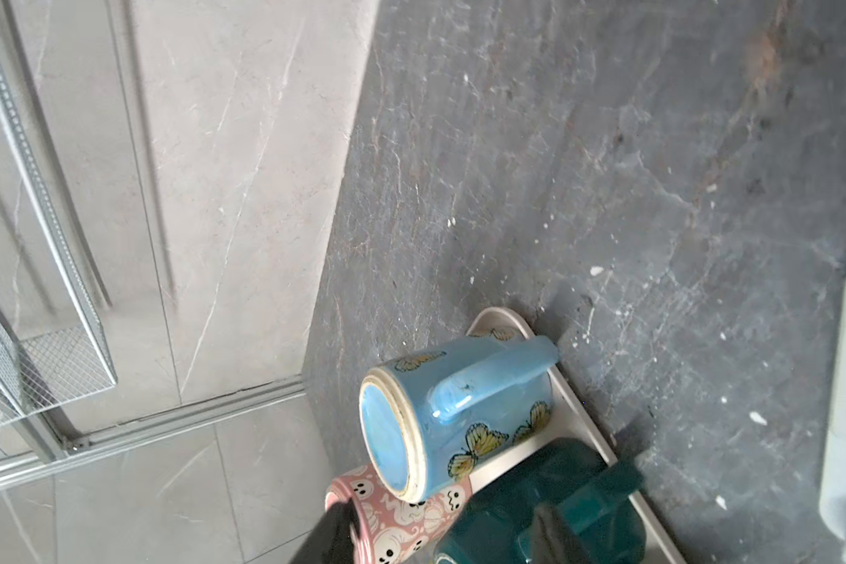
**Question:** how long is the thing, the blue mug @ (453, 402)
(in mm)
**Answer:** I make the blue mug @ (453, 402) about 141 millimetres.

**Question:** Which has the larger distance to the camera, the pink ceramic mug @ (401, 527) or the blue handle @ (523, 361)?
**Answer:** It's the pink ceramic mug.

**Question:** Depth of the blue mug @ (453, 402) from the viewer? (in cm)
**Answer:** Close to 22.8 centimetres.

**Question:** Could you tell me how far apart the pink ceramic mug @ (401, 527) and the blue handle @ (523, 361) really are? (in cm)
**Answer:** Estimated: 20.7 centimetres.

